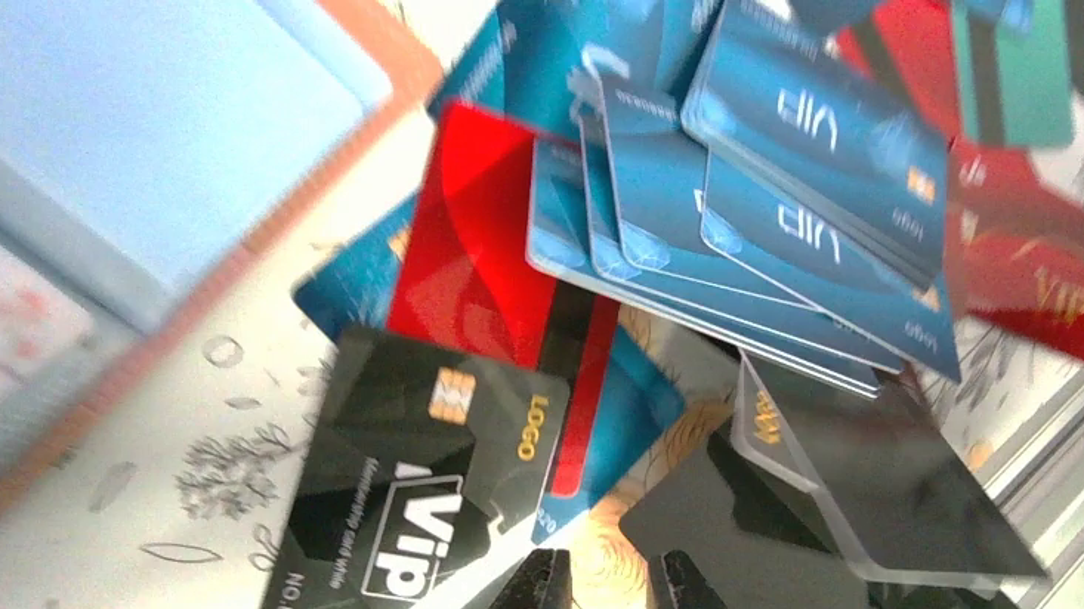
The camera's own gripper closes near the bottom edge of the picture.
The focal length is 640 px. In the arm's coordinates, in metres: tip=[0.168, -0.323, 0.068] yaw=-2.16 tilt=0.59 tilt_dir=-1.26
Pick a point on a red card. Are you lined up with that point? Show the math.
Red card: at (478, 303)
Going straight down, the gripper lands at: (513, 502)
Offset right in the picture ~ -0.007 m
Offset up in the picture ~ 0.047 m
Picture right, in the arm's axes = (cos(yaw), sin(yaw)) = (cos(-2.16), sin(-2.16)) = (-0.556, -0.831)
Picture up, in the arm's axes = (-sin(yaw), cos(yaw)) = (0.831, -0.556)
Move = offset right * picture right + offset up * picture up = -0.007 * (-0.556, -0.831) + 0.047 * (0.831, -0.556) = (0.043, -0.020) m
Goal = tip + move = (0.168, -0.323) + (0.043, -0.020) = (0.211, -0.343) m
Length of the move = sqrt(0.043**2 + (-0.020)**2) = 0.047 m
Lined up (within 0.02 m)? 0.047 >= 0.02, so no
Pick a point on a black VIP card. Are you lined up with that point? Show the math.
Black VIP card: at (438, 429)
Going straight down, the gripper lands at: (513, 502)
Offset right in the picture ~ -0.017 m
Offset up in the picture ~ 0.018 m
Picture right, in the arm's axes = (cos(yaw), sin(yaw)) = (cos(-2.16), sin(-2.16)) = (-0.556, -0.831)
Picture up, in the arm's axes = (-sin(yaw), cos(yaw)) = (0.831, -0.556)
Move = offset right * picture right + offset up * picture up = -0.017 * (-0.556, -0.831) + 0.018 * (0.831, -0.556) = (0.024, 0.004) m
Goal = tip + move = (0.168, -0.323) + (0.024, 0.004) = (0.192, -0.319) m
Length of the move = sqrt(0.024**2 + 0.004**2) = 0.024 m
Lined up (within 0.02 m)? 0.024 >= 0.02, so no
